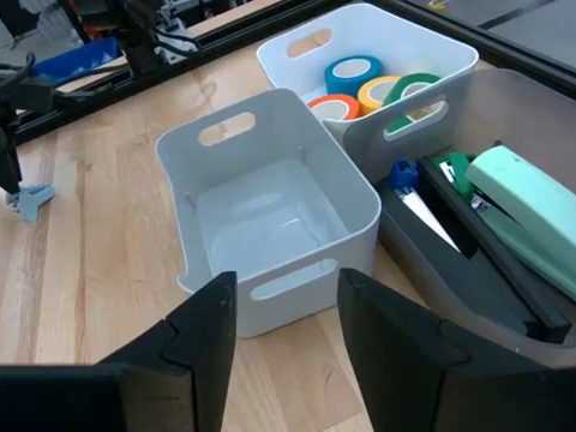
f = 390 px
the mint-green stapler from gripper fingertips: 21.4 cm.
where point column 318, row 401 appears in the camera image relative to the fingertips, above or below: Below.
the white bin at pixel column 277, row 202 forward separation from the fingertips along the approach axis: 26.2 cm.
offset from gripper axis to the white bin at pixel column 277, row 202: Right 1.7 cm / down 6.1 cm.
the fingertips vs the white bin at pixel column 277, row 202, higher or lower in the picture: Lower.
